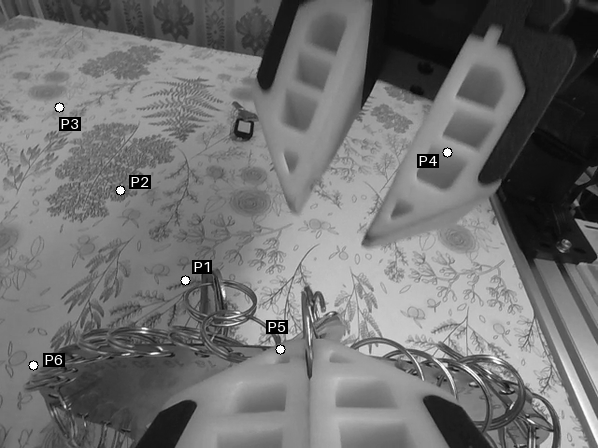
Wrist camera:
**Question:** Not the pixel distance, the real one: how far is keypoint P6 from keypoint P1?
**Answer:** roughly 0.105 m

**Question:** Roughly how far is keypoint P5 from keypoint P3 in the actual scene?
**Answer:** roughly 0.463 m

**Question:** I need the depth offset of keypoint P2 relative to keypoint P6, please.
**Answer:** roughly 0.116 m

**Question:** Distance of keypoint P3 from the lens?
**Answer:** roughly 0.417 m

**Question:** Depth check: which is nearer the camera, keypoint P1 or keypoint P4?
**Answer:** keypoint P4

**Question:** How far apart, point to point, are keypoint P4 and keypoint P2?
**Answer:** roughly 0.318 m

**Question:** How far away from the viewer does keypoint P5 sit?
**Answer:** roughly 0.084 m

